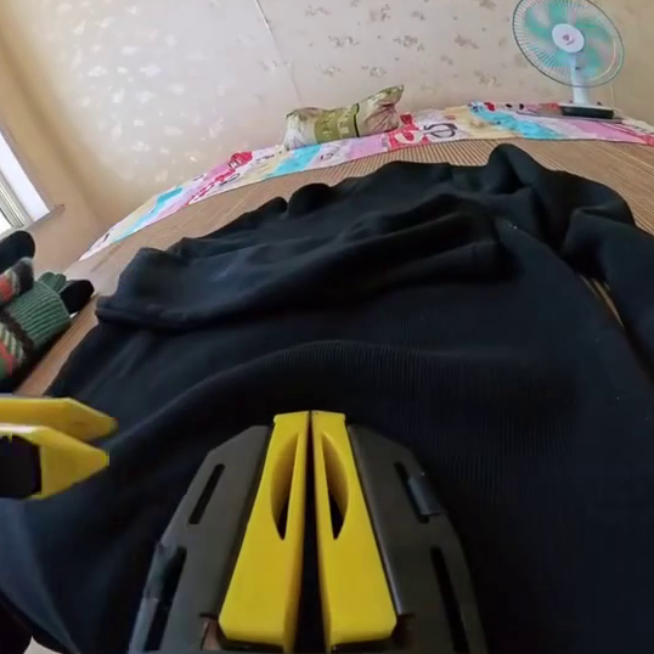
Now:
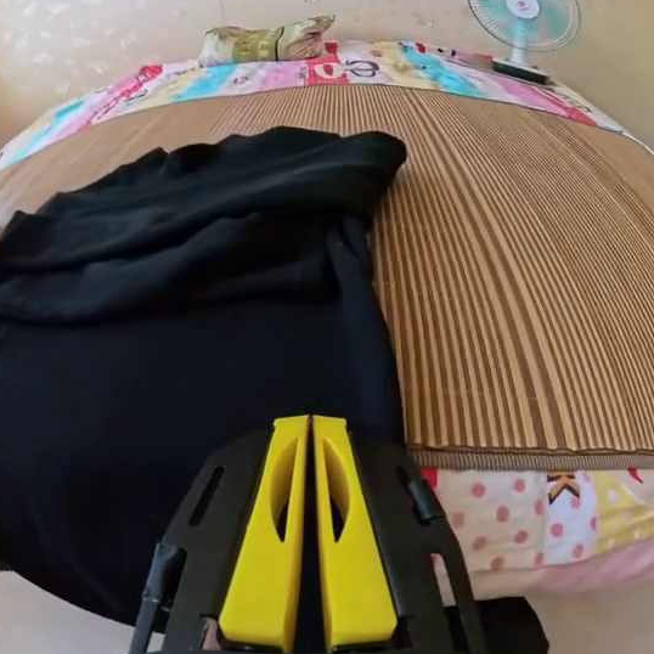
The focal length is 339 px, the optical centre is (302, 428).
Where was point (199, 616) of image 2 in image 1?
on the gripper
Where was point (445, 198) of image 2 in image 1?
hidden
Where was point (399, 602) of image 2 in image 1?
on the gripper
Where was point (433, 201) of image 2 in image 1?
hidden
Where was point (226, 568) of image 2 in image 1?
on the gripper
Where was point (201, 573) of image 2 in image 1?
on the gripper
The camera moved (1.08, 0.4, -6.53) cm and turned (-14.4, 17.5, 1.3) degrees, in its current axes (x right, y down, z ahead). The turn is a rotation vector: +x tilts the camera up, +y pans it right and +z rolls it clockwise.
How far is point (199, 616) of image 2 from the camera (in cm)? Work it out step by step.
In image 1: it moves with the camera, so can't triangulate
Estimated depth ≈ 6.0 cm
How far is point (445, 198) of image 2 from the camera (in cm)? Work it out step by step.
In image 1: hidden, so can't triangulate
Estimated depth ≈ 28.7 cm
